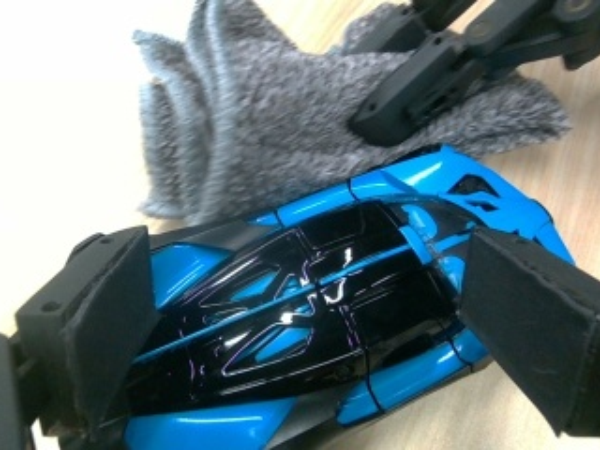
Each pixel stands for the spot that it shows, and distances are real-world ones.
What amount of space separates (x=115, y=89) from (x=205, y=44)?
7.2 cm

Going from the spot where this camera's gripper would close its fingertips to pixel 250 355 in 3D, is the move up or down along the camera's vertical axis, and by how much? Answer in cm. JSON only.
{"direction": "down", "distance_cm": 2.4}

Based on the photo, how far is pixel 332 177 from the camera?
0.435 ft

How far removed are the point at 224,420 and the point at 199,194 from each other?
6.7 centimetres

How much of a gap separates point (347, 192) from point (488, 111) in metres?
0.060

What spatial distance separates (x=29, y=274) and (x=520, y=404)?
15.6cm

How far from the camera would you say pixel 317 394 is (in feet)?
0.310

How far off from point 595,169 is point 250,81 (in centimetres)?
15.6

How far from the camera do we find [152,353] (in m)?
0.080

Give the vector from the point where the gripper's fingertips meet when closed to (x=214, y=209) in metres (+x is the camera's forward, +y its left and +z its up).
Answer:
(0.009, 0.027, 0.011)

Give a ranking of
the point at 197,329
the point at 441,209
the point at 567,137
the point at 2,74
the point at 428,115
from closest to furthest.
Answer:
the point at 197,329
the point at 441,209
the point at 428,115
the point at 2,74
the point at 567,137

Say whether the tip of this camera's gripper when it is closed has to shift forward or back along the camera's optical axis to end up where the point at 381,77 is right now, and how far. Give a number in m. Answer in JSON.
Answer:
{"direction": "forward", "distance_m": 0.021}

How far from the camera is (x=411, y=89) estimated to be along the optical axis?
0.127 m

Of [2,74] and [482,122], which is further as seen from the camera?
[2,74]

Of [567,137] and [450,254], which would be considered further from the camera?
[567,137]

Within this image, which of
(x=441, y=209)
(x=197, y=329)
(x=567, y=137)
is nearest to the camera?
(x=197, y=329)

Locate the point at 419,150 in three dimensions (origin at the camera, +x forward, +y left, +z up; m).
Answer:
(0.135, -0.038, 0.024)

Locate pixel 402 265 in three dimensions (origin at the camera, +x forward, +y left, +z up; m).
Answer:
(0.105, -0.025, -0.010)

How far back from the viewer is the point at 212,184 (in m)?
0.120

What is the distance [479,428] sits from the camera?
119 millimetres

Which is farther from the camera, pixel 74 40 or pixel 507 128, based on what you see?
pixel 74 40

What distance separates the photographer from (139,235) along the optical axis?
8.1cm

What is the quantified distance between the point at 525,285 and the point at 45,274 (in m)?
0.131

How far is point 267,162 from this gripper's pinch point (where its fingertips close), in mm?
28

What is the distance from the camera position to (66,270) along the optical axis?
0.068m

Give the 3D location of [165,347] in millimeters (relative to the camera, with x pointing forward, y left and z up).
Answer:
(81, 28, -25)

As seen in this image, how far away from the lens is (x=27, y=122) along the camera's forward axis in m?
0.155
